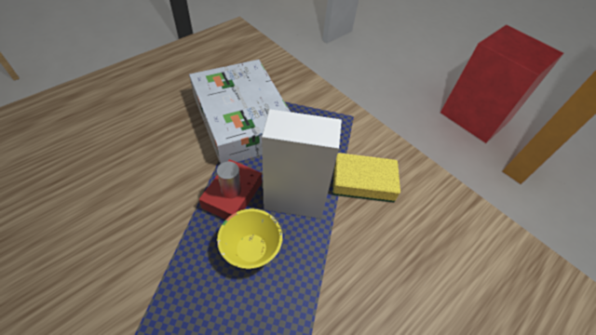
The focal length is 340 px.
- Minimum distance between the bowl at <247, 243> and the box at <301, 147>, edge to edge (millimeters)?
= 24
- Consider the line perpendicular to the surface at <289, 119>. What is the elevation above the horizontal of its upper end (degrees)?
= 90
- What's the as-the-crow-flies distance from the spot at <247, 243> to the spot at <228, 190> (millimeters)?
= 85
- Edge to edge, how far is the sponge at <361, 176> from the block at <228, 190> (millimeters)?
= 122
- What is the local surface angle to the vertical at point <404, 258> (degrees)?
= 90
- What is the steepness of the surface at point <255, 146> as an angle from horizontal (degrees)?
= 90
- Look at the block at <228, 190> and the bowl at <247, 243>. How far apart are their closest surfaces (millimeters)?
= 9
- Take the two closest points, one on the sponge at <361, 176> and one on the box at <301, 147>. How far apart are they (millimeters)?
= 15
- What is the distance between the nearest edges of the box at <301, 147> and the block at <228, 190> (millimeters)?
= 14
